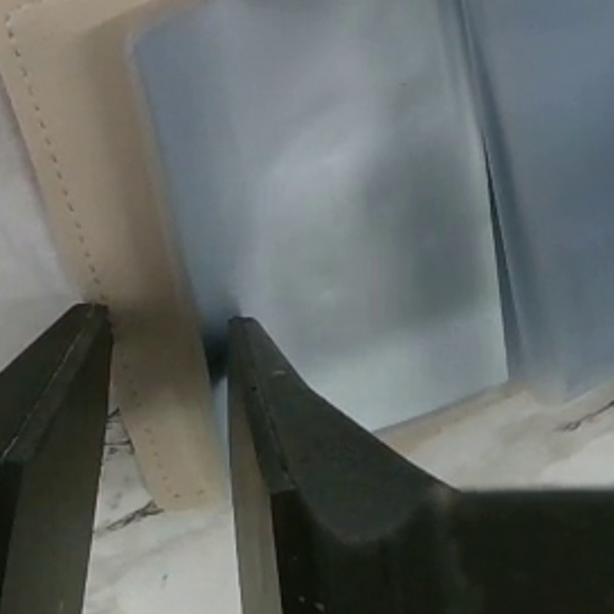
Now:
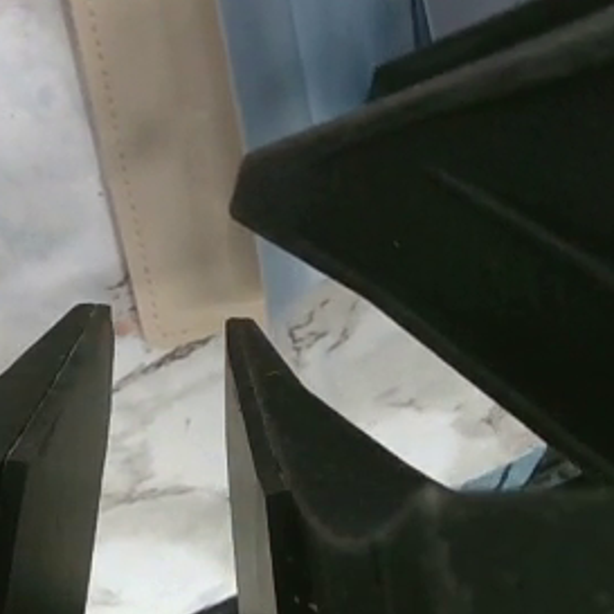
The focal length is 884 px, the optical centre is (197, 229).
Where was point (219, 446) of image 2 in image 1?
[203, 601]
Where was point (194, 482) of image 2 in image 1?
out of view
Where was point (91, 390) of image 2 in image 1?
on the gripper
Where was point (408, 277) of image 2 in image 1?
moved
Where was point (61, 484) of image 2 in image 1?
on the gripper
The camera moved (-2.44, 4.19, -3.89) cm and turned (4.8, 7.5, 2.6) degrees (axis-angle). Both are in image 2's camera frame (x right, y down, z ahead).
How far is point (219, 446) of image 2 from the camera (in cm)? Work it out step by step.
Same point in image 1: (203, 601)
Lens distortion: small
Without the rotation = (203, 601) rotated by (-4.8, -7.5, -2.6) degrees = (104, 696)
Shift in y = 696 - 446 = 250 px
Pixels from centre = 696 - 229 = 467 px
Depth = (focal length · move down - pixels from centre · move ahead) / shift = (884 · 4.19 - 467 · (-3.89)) / 250 = (3703.96 - (-1816.63)) / 250 = 5520.59 / 250 = 22.1 cm
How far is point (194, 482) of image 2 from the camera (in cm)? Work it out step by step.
Same point in image 1: out of view, so can't triangulate
Depth ≈ 21.9 cm
